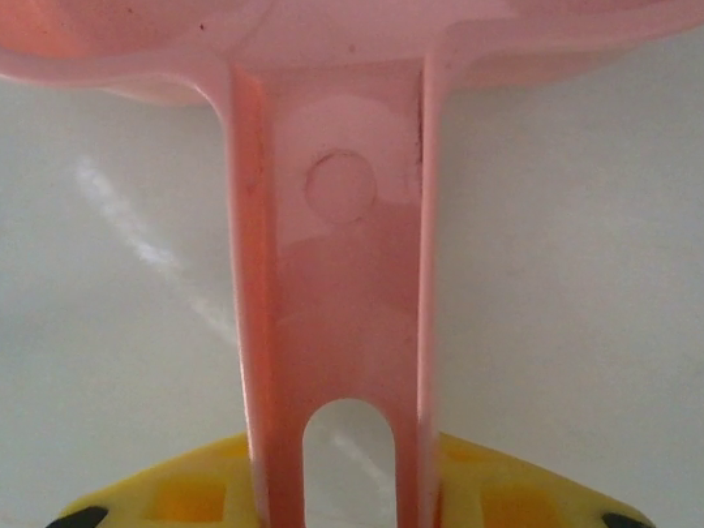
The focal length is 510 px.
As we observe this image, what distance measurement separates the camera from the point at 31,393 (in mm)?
116

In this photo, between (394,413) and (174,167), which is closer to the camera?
(394,413)

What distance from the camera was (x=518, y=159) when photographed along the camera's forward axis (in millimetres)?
99

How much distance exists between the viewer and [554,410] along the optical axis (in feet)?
0.355

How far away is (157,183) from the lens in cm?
10.5

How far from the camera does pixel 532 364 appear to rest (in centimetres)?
10.7

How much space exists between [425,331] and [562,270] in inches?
1.87

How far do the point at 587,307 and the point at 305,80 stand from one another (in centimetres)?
7.2

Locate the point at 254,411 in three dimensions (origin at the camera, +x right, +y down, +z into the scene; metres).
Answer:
(-0.013, 0.020, 0.068)

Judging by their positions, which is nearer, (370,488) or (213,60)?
(213,60)

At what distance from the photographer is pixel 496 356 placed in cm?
10.7

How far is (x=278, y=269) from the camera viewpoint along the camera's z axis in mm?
71

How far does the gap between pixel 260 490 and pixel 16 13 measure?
88mm

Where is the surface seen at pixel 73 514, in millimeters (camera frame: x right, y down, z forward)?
(-35, 32, 63)

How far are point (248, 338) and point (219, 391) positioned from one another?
52 mm

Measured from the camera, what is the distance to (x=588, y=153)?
0.098m

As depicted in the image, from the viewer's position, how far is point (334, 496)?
0.115 meters

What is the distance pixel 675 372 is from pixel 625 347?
0.039 ft

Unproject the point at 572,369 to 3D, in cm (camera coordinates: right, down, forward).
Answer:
(4.6, 2.2, 10.6)

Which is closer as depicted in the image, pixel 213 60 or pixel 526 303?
pixel 213 60

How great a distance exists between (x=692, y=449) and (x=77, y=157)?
0.469ft
